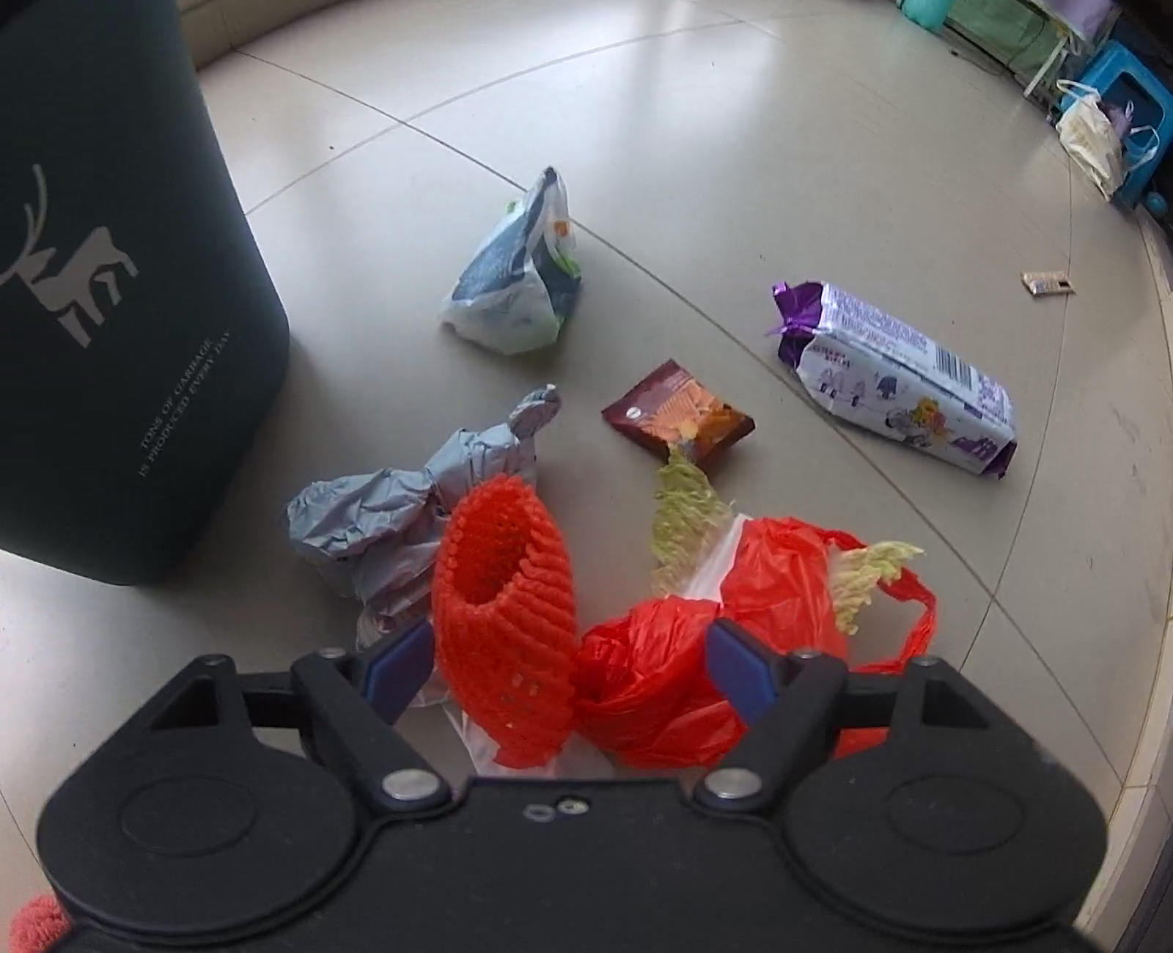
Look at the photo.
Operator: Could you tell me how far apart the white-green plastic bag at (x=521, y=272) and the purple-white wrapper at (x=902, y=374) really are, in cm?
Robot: ~21.5 centimeters
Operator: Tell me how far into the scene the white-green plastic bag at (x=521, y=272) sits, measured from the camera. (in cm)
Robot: ~23.8 centimeters
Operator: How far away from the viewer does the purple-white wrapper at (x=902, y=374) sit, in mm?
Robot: ~267 millimeters
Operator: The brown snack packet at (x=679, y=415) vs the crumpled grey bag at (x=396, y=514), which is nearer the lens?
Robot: the crumpled grey bag
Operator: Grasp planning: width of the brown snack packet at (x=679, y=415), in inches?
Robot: ~2.3 inches
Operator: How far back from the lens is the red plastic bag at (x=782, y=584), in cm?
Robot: ~19.3 centimeters
